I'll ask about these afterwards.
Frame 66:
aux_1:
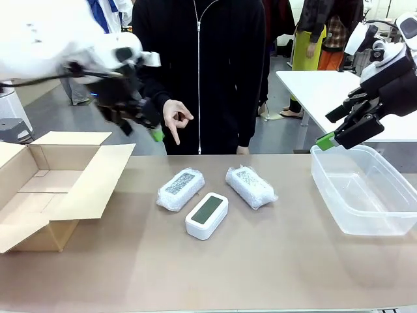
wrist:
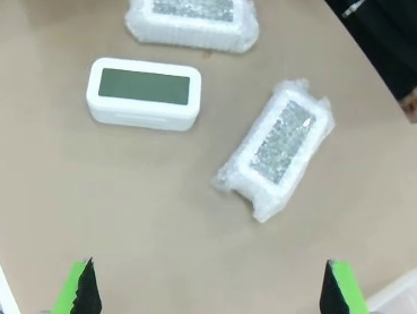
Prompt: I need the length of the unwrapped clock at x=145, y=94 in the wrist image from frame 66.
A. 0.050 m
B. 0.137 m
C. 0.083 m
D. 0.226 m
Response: B.

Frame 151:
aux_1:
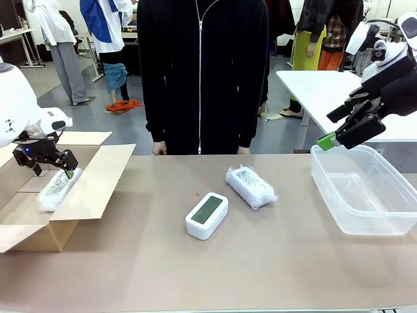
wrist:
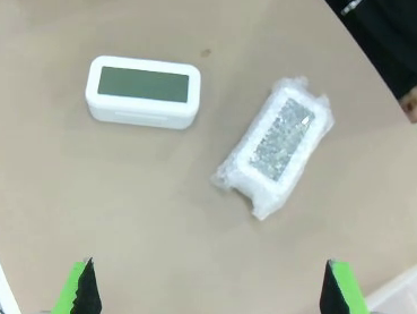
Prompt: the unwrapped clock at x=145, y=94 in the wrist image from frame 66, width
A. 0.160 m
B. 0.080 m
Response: B.

